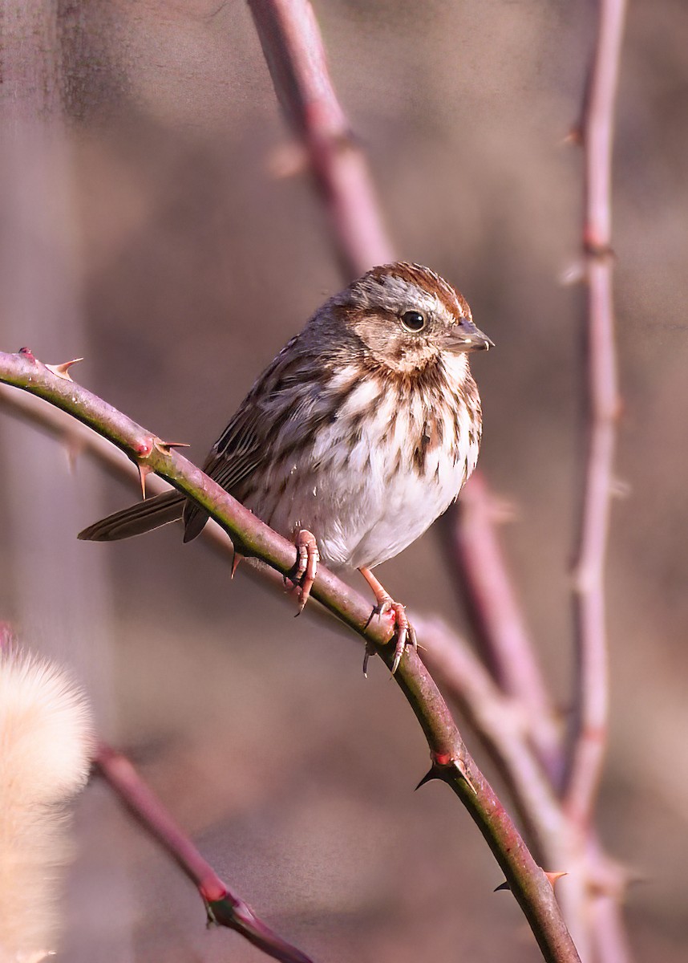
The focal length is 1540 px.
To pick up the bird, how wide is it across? Around 6.3cm.
